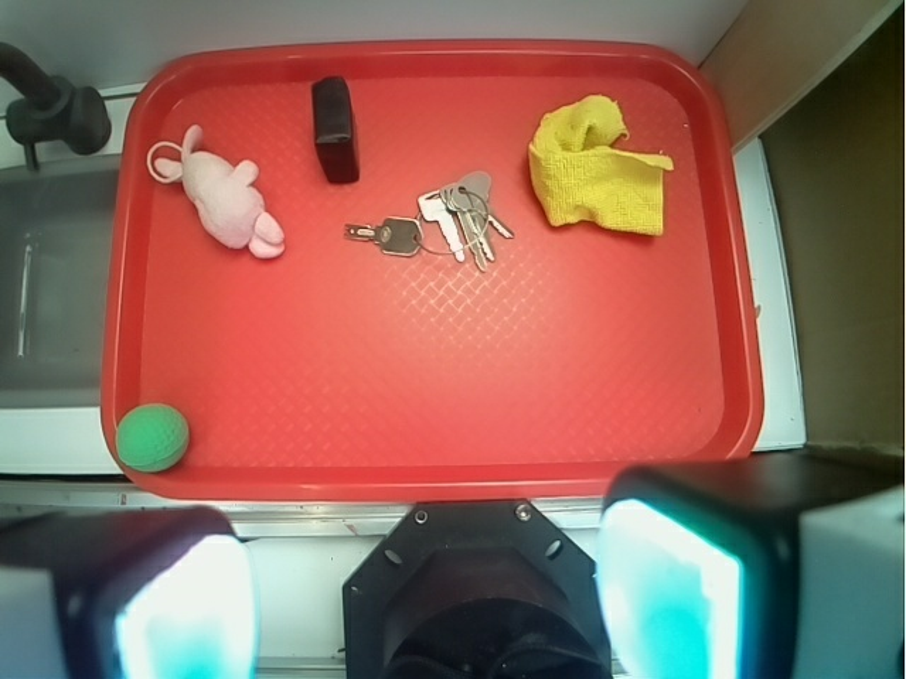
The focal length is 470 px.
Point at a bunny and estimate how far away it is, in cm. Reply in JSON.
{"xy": [234, 215], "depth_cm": 26.8}
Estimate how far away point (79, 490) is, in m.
0.283
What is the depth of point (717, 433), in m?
0.286
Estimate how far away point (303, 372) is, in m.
0.287
